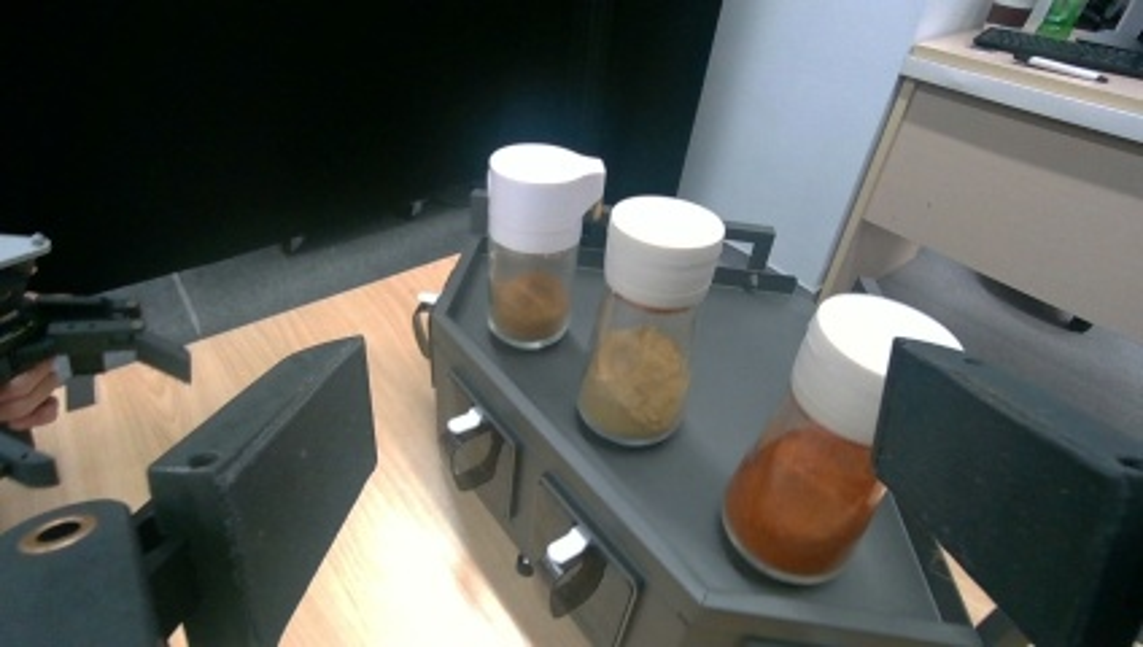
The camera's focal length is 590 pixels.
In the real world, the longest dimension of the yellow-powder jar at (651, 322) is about 146 mm.
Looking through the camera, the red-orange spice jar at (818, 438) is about 245 mm away.
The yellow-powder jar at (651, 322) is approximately 49 mm in width.
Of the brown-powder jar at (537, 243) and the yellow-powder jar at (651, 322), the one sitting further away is the brown-powder jar.
